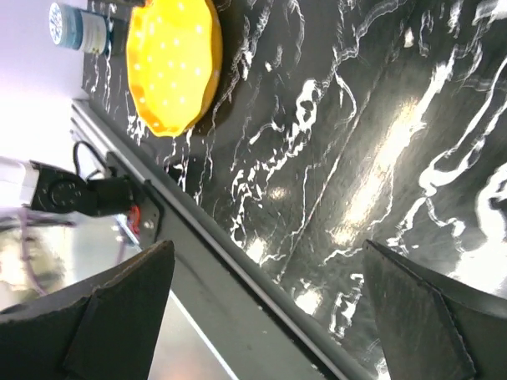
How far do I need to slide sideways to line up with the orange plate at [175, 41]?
11.8 cm left

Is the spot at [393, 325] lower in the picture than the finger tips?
yes

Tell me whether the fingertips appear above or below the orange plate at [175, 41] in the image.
below

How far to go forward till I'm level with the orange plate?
34.5 cm

